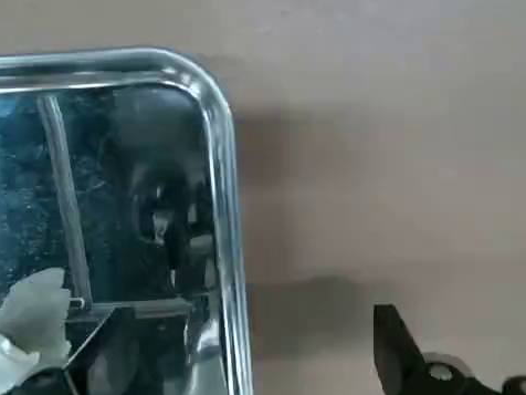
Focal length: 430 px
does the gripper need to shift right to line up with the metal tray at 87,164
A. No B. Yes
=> A
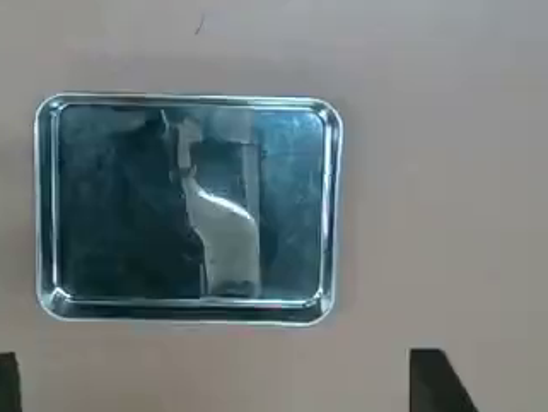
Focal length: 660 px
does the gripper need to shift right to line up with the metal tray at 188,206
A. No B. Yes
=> A
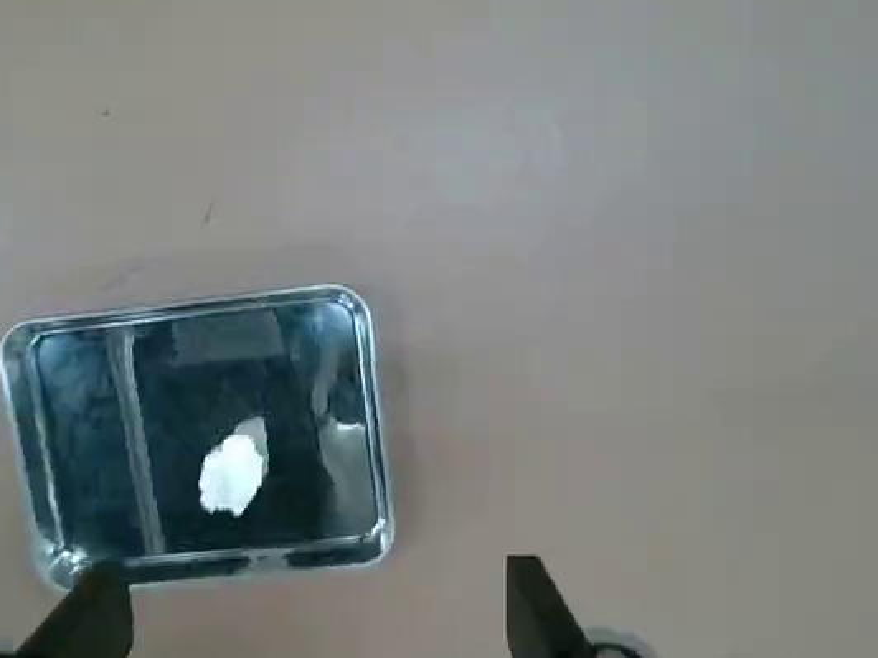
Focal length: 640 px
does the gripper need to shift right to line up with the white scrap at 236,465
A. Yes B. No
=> B
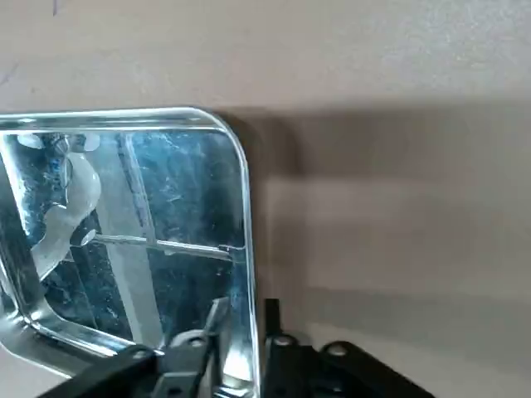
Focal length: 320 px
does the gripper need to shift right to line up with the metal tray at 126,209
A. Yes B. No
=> B
